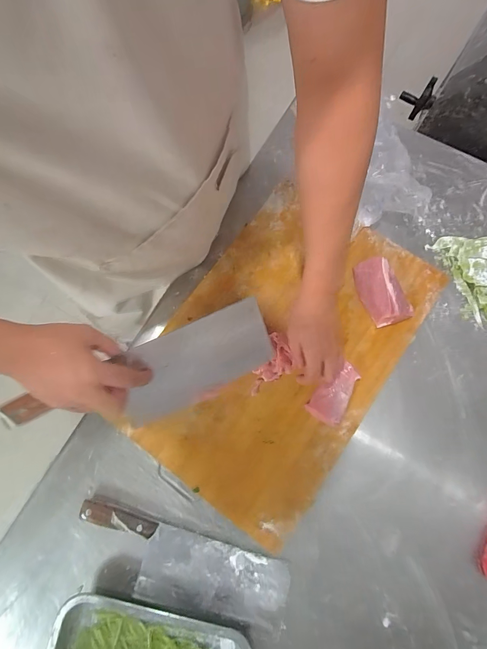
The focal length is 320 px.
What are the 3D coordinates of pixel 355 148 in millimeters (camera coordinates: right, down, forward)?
(128, -201, 372)

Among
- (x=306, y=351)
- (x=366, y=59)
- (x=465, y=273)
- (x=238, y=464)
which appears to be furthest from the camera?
(x=465, y=273)

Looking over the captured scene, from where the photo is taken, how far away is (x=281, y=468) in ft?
1.770

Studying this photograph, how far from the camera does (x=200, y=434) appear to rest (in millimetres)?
554

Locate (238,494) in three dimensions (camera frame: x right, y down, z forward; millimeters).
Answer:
(-8, 277, 530)

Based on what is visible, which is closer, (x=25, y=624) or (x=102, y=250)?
(x=102, y=250)

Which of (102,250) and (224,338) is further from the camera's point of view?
(224,338)

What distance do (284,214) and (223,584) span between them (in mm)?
651

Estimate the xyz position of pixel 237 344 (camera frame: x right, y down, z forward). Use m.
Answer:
(-0.009, 0.029, 0.485)

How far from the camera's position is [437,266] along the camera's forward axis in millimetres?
642

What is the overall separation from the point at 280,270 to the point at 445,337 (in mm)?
335

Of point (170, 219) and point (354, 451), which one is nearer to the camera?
point (170, 219)

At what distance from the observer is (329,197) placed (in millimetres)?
403

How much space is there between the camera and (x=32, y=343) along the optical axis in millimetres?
354

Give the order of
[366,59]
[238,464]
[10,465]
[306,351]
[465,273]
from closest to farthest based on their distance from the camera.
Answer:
[366,59]
[306,351]
[238,464]
[465,273]
[10,465]

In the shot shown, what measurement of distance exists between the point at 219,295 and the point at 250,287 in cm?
6.1

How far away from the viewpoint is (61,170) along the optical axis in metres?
0.273

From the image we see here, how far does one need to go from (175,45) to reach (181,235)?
199 millimetres

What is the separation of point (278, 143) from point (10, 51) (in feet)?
1.915

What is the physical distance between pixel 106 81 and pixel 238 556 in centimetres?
62.6

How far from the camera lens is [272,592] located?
51.3cm

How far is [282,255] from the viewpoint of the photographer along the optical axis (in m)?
0.622

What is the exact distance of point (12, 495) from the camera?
1304mm
